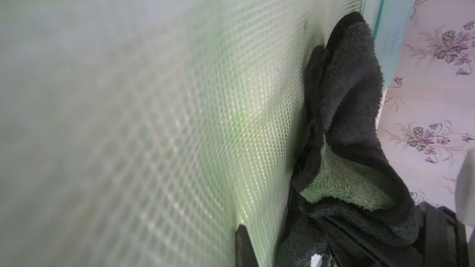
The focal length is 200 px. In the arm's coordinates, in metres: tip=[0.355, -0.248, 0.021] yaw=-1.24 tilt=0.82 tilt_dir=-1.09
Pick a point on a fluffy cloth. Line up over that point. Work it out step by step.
Fluffy cloth: at (349, 131)
Going straight down, the gripper lands at: (233, 232)
Offset right in the picture ≈ 0.102 m
Offset up in the picture ≈ 0.023 m
Picture right, in the arm's axes = (cos(yaw), sin(yaw)) = (cos(-1.24), sin(-1.24)) = (0.325, -0.946)
Picture up, in the arm's axes = (-sin(yaw), cos(yaw)) = (0.946, 0.325)
Move = offset right * picture right + offset up * picture up = 0.102 * (0.325, -0.946) + 0.023 * (0.946, 0.325) = (0.055, -0.089) m
New position = tip + move = (0.355, -0.248) + (0.055, -0.089) = (0.410, -0.337) m
Distance to move = sqrt(0.055^2 + (-0.089)^2) = 0.105 m
Already lined up (within 0.02 m)? 0.105 >= 0.02, so no
